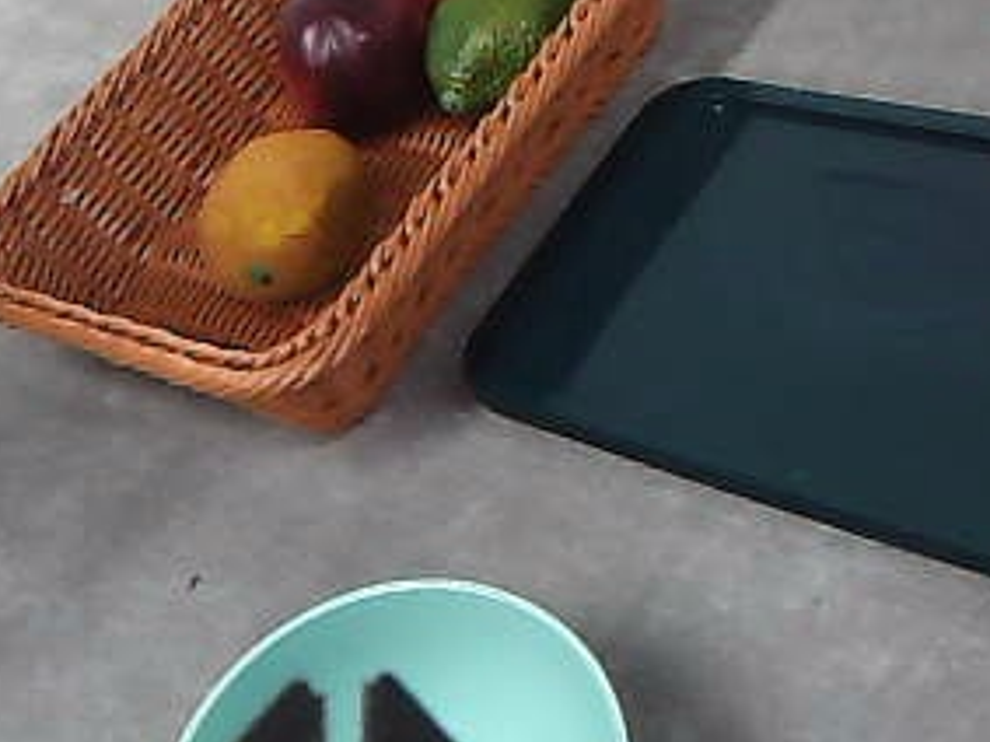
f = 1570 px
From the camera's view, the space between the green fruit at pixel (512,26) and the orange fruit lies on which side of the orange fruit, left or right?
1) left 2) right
2
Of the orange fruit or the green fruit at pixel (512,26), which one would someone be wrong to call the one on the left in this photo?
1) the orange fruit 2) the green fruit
2
